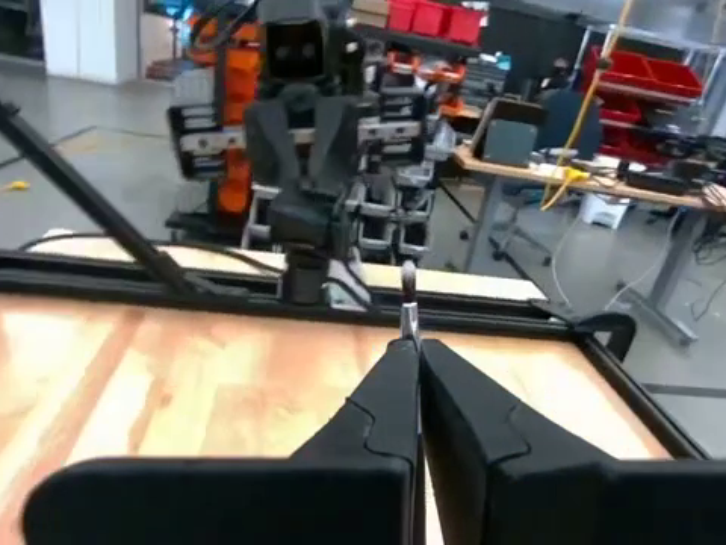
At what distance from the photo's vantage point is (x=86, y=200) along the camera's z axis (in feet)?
1.62

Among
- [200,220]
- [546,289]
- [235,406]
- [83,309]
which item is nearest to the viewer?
[235,406]

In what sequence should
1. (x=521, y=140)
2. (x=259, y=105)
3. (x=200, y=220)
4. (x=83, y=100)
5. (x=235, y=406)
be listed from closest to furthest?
(x=259, y=105)
(x=235, y=406)
(x=521, y=140)
(x=200, y=220)
(x=83, y=100)

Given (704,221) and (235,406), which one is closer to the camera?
(235,406)

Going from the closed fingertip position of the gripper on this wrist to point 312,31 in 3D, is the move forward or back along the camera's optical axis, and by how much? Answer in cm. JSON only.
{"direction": "forward", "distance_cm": 21.9}

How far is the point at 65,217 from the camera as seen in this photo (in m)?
2.61

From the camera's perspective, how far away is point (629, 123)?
4.43 meters

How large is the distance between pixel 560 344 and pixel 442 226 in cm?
285.3

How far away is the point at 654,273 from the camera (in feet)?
10.40

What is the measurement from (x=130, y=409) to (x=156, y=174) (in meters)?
3.22

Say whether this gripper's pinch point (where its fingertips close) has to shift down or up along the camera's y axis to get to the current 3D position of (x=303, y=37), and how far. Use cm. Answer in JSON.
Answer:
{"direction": "up", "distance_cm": 17.7}

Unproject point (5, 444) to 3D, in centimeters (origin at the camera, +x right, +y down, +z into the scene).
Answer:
(-26.5, 12.7, 36.0)

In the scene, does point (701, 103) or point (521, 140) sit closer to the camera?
point (521, 140)

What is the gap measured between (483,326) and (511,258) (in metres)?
2.64

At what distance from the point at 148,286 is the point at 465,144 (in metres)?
2.04

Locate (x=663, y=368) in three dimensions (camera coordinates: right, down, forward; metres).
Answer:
(1.416, 0.453, 2.295)

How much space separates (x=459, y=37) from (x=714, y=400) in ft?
6.21

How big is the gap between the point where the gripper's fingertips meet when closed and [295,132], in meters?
0.27

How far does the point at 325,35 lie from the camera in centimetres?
33.3

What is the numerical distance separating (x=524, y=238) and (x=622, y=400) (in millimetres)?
3086

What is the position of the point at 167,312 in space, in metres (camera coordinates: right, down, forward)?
(-0.220, 0.045, 0.551)

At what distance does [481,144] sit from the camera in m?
2.15

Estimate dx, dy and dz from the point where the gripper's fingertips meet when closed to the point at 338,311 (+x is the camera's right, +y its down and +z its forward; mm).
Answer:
(-41, 27, 480)

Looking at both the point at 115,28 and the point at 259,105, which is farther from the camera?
the point at 115,28

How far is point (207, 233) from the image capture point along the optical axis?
238.0cm

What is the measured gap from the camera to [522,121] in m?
2.09

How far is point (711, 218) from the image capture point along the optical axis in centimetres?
248.5
